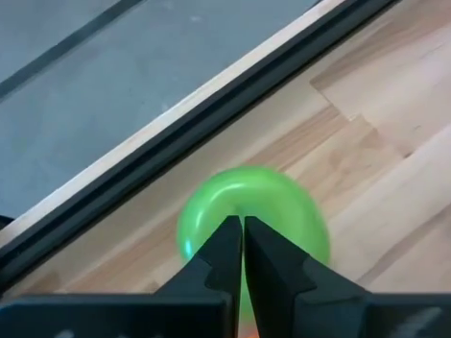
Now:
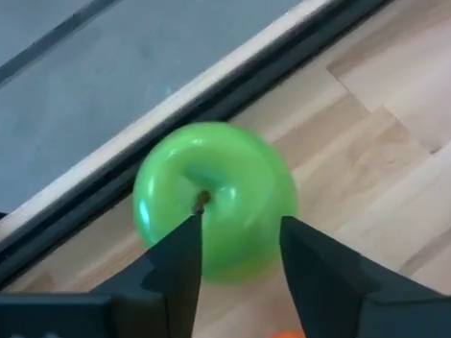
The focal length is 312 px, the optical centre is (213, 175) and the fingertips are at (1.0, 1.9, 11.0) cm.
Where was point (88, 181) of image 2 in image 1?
[94, 185]
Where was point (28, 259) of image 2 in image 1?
[35, 258]
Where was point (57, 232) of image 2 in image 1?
[64, 232]
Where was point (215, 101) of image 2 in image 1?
[207, 113]
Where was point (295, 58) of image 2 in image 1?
[281, 74]
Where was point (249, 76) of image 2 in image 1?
[240, 91]
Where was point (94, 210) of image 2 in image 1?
[98, 212]
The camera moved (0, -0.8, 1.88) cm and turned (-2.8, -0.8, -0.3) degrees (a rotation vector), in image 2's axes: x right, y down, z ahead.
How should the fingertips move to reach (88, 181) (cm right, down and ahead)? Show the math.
In image 1: (94, 185)
Lens distortion: small
Corrected for the turn = (94, 185) rotated by (2.8, 0.8, 0.3) degrees = (99, 169)
Shift in y = 169 - 181 = -12 px
Pixels from centre = 169 - 175 = -6 px
Depth = (focal length × move down - pixels from centre × move ahead) / shift = (312 × (-0.8) - (-6) × 1.88) / (-12) = (-249.6 - (-11.28)) / (-12) = -238.32 / (-12) = 19.9 cm
Right of the camera = (x - centre x) × depth / focal length = (88 - 213) × 19.9 / 312 = -8.0 cm
Down from the camera = (y - centre y) × depth / focal length = (181 - 175) × 19.9 / 312 = 0.4 cm
From the fingertips = (right, down, depth) - fingertips = (-8.0, 0.4, 19.9) - (1.0, 1.9, 11.0) = (-9.0, -1.5, 8.9) cm
If I closed now, would that point be between the fingertips? no
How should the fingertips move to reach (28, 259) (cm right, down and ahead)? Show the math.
In image 1: (35, 258)
Lens distortion: small
Corrected for the turn = (35, 258) rotated by (2.8, 0.8, 0.3) degrees = (42, 240)
Shift in y = 240 - 259 = -19 px
Pixels from centre = 240 - 175 = 65 px
Depth = (focal length × move down - pixels from centre × move ahead) / shift = (312 × (-0.8) - 65 × 1.88) / (-19) = (-249.6 - 122.2) / (-19) = -371.8 / (-19) = 19.6 cm
Right of the camera ≈ -11.8 cm
Down from the camera ≈ 5.4 cm
From the fingertips = (right, down, depth) - fingertips = (-11.8, 5.4, 19.6) - (1.0, 1.9, 11.0) = (-12.8, 3.5, 8.6) cm
If I closed now, would that point be between the fingertips? no
